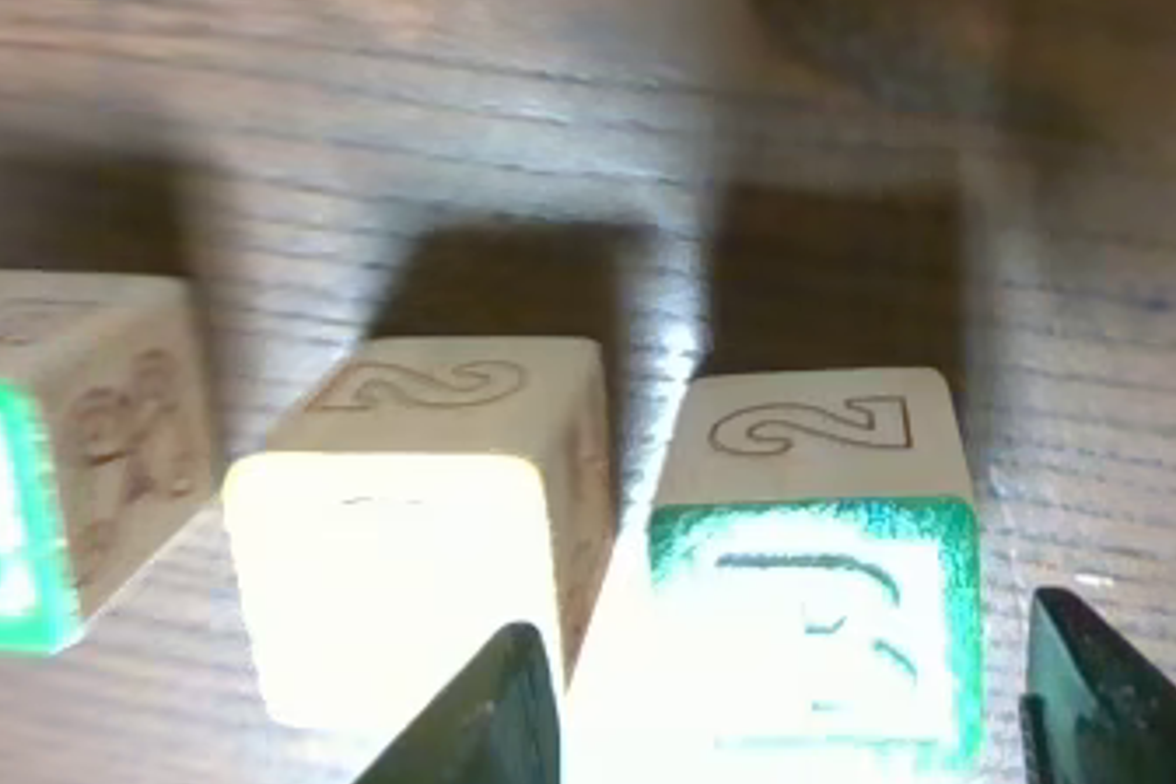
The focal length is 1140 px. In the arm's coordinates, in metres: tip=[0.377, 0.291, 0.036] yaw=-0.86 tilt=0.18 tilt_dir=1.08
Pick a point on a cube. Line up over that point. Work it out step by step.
Cube: pixel (813, 533)
Going straight down, the gripper lands at: (762, 654)
Gap right in the picture ≈ 0.004 m
Gap up in the picture ≈ 0.012 m
Picture right, in the arm's axes = (cos(yaw), sin(yaw)) = (cos(-0.86), sin(-0.86)) = (0.652, -0.758)
Picture up, in the arm's axes = (-sin(yaw), cos(yaw)) = (0.758, 0.652)
Move = gap right × picture right + gap up × picture up = 0.004 × (0.652, -0.758) + 0.012 × (0.758, 0.652) = (0.012, 0.005) m
Target = tip + move = (0.377, 0.291) + (0.012, 0.005) = (0.389, 0.296) m
Distance to move = √(0.012² + 0.005²) = 0.013 m
Already lined up (within 0.02 m)? 0.013 < 0.02, so yes
